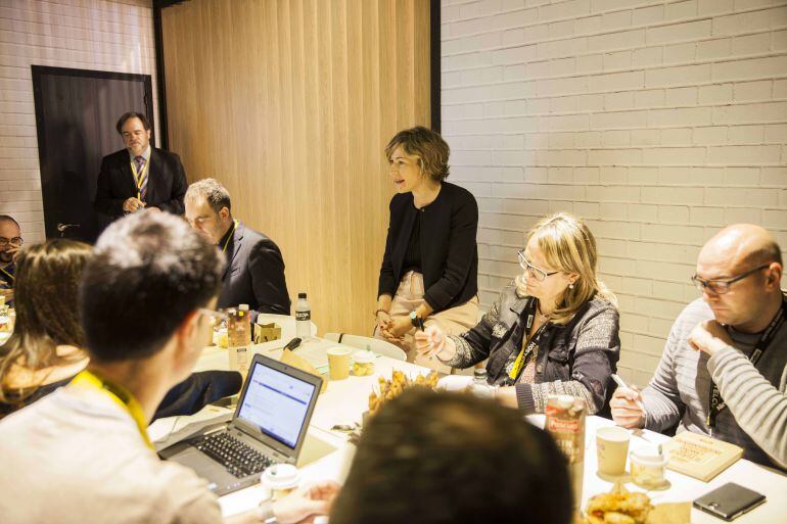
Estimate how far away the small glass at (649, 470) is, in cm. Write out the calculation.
Edges: (649, 446), (649, 490)
Physical span: about 11.3 cm
Span in the image = 490 - 446 = 44 px
Focal length: about 670 px
Depth = focal length * physical span / span in the image = 670 * 11.3 / 44 = 172.1 cm
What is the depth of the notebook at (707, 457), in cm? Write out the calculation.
Edges: (664, 443), (733, 464)
Physical span: about 19.7 cm
Span in the image = sqrt((733 - 664)^2 + (464 - 443)^2) = 72 px
Depth = focal length * physical span / span in the image = 670 * 19.7 / 72 = 183.3 cm
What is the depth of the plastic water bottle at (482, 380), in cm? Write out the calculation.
Edges: (483, 368), (483, 396)
Physical span: about 9.4 cm
Span in the image = 396 - 368 = 28 px
Depth = focal length * physical span / span in the image = 670 * 9.4 / 28 = 224.9 cm
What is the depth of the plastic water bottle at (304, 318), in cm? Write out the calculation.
Edges: (301, 292), (304, 338)
Physical span: about 21.1 cm
Span in the image = sqrt((304 - 301)^2 + (338 - 292)^2) = 46 px
Depth = focal length * physical span / span in the image = 670 * 21.1 / 46 = 307.3 cm
